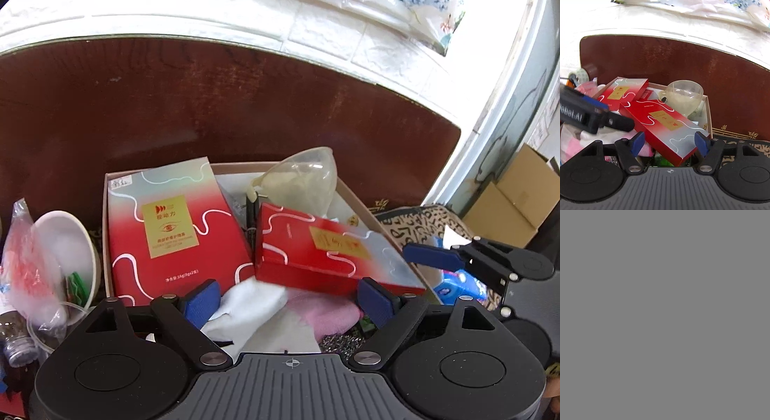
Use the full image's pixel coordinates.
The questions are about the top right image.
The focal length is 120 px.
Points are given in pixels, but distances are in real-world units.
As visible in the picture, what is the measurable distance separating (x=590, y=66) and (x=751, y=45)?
50.8cm

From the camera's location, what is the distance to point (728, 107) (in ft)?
1.000

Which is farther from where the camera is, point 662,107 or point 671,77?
point 671,77

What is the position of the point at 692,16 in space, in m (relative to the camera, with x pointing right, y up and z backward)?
(0.065, 0.217, -0.231)

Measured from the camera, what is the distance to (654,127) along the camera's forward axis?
0.545ft

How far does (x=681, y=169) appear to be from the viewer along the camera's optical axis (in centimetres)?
5.6

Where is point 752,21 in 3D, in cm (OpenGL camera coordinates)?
(19.9, 19.4, -16.9)

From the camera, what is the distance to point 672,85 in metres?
0.262

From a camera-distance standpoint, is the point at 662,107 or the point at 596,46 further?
the point at 596,46

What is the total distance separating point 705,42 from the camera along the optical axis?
0.261m

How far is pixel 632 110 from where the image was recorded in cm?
18.5

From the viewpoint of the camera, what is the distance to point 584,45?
31.3cm

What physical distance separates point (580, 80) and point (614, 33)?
203 mm

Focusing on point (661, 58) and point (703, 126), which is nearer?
point (703, 126)

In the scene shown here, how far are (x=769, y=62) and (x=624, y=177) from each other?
0.399 metres

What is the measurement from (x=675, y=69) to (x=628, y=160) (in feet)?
0.861

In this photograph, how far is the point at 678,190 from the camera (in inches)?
1.67
